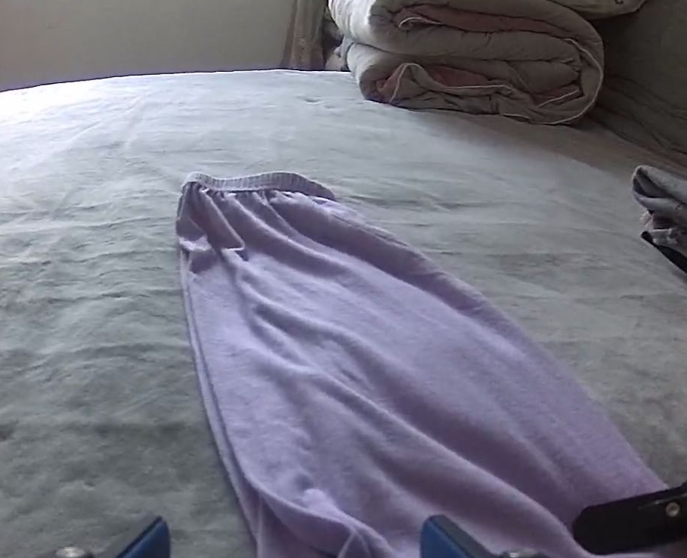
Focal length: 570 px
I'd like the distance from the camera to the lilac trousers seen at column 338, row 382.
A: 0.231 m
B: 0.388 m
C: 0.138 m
A: 0.231 m
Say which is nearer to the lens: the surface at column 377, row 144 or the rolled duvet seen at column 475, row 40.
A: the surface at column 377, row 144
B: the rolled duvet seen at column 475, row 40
A: the surface at column 377, row 144
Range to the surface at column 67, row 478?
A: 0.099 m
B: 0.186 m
B: 0.186 m
